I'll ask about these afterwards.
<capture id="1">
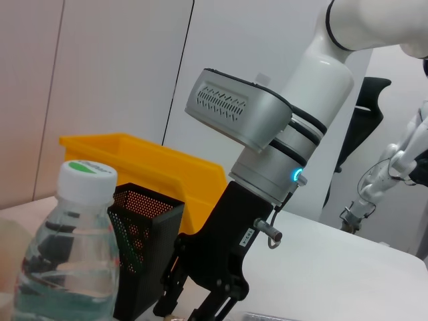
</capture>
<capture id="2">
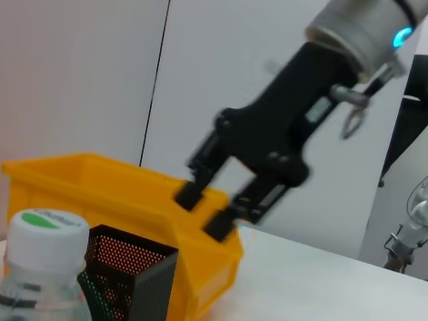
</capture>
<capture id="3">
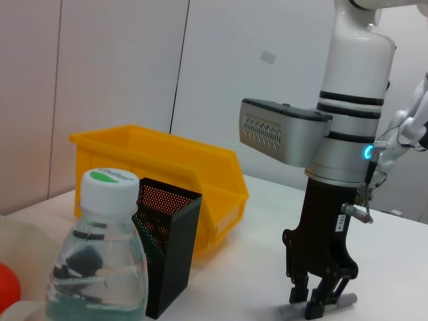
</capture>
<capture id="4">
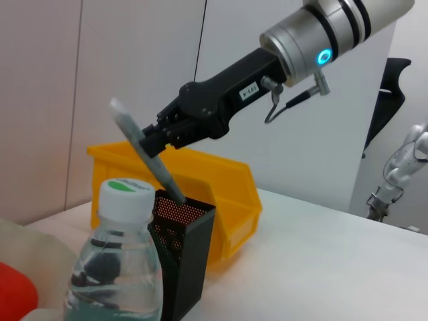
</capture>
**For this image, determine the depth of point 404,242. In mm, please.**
730mm from the camera.

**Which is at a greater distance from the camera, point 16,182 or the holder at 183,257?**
That would be point 16,182.

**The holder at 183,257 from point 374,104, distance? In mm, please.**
The distance is about 616mm.

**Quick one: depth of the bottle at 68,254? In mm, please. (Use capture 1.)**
Roughly 223mm from the viewpoint.

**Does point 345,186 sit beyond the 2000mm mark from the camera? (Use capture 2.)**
No

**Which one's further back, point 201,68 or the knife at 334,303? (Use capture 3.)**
Farther: point 201,68

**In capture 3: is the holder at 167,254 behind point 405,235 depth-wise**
No

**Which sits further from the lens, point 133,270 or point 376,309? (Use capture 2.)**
Point 376,309 is more distant.

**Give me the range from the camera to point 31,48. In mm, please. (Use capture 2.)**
Roughly 626mm.

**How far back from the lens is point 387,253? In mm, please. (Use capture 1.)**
Maybe 769mm.

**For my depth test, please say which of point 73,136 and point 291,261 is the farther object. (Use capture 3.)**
Point 73,136.

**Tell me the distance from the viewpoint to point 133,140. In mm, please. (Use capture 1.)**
641mm or so.

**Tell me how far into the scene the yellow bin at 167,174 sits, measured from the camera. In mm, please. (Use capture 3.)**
484mm.

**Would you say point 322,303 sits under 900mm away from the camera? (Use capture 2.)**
Yes

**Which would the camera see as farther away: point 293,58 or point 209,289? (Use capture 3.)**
Probably point 293,58.

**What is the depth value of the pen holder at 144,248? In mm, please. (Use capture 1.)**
I'd estimate 373mm.

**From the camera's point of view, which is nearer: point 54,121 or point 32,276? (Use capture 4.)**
It looks like point 32,276 is nearer.

